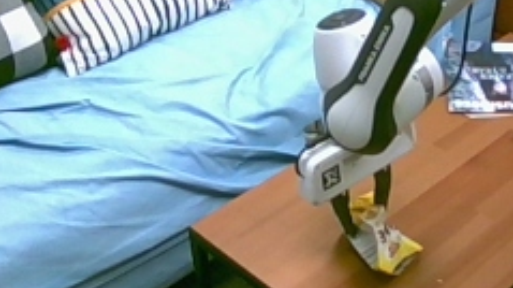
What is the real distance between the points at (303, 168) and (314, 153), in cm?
2.5
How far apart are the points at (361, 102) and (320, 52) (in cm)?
13.5
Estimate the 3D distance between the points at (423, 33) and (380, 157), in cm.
34.2
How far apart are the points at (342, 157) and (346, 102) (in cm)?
18.7
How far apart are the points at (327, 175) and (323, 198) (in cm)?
3.5
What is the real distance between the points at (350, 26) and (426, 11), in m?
0.187
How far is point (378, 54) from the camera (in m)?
0.965
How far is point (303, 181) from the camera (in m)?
1.176
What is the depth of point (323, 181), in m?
1.176
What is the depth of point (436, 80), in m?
1.087
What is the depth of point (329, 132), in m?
1.172
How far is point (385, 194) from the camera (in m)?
1.284
